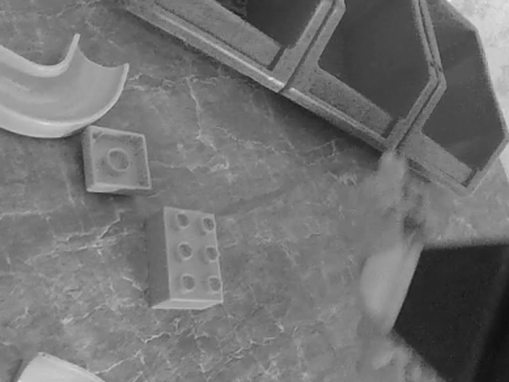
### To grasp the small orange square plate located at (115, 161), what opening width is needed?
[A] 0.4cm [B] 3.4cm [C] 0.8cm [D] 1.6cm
[B] 3.4cm

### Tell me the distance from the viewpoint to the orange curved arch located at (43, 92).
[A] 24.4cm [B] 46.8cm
[A] 24.4cm

